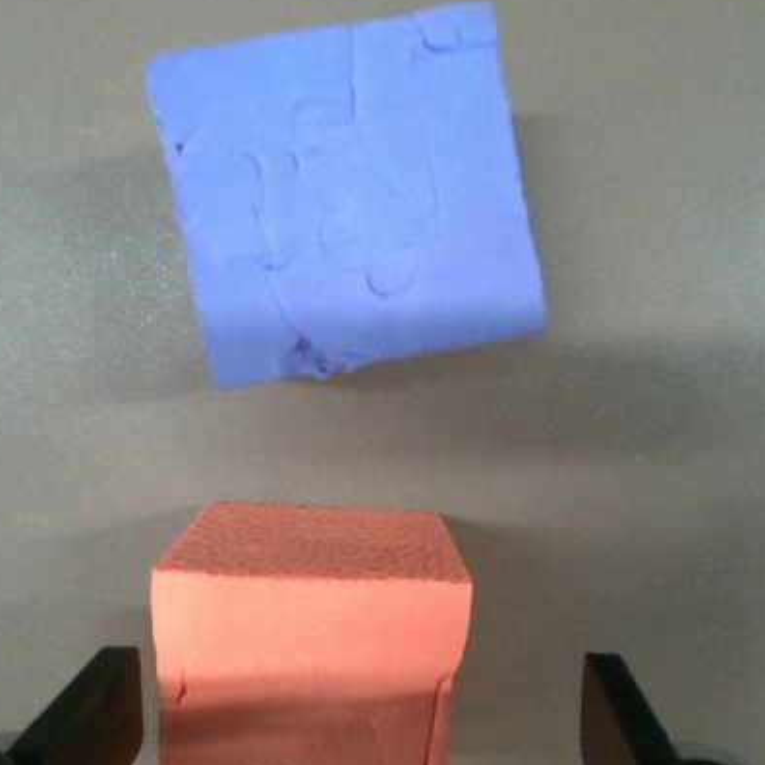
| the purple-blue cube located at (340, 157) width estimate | 5.9cm. |
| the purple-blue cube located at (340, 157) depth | 13.0cm. |
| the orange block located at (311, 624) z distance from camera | 13.8cm. |
